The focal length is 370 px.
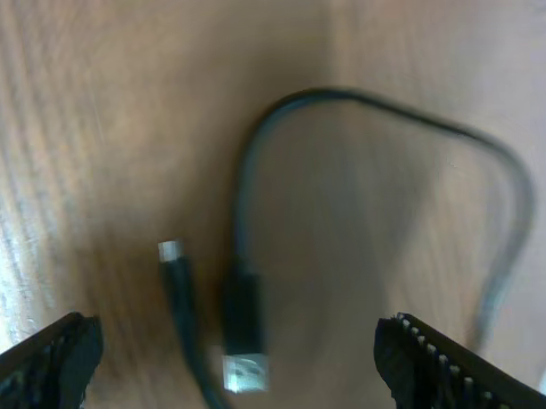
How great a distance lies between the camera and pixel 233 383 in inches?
5.45

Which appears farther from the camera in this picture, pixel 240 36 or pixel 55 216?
pixel 240 36

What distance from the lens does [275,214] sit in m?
0.151

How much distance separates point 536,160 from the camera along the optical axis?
0.809ft

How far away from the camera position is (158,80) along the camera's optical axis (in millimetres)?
128

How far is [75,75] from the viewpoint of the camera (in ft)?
0.377

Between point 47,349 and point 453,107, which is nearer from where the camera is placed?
point 47,349

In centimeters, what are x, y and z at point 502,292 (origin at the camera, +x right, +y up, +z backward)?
(13.4, -5.2, -22.7)

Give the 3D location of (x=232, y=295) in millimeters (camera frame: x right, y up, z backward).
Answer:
(-15, -34, -137)

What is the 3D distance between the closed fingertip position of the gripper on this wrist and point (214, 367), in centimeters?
5.2

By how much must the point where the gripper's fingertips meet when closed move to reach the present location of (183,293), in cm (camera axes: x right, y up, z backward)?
(-2.3, 0.1, -3.7)

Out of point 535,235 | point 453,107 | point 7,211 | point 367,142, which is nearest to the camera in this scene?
point 7,211

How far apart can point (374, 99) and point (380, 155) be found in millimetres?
26

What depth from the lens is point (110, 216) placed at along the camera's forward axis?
0.120 metres

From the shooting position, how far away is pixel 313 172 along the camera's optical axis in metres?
0.161

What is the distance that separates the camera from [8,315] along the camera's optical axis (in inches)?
4.12

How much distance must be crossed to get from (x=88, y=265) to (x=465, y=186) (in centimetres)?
19.4

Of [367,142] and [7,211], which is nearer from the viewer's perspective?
[7,211]

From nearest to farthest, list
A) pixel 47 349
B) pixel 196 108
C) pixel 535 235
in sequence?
1. pixel 47 349
2. pixel 196 108
3. pixel 535 235

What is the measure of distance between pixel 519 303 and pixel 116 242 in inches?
9.32

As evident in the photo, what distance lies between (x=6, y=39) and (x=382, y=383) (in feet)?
0.670

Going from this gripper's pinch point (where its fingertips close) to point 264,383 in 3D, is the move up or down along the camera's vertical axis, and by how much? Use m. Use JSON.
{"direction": "down", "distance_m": 0.038}

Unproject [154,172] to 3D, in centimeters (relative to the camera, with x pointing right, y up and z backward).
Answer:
(-4.2, 1.1, -12.7)

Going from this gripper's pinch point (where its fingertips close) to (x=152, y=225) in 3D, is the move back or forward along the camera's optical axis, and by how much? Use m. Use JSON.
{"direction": "forward", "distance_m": 0.032}

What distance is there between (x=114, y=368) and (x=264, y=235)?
7.2 centimetres

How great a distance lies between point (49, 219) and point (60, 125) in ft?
0.100

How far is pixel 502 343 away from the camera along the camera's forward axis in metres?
0.226
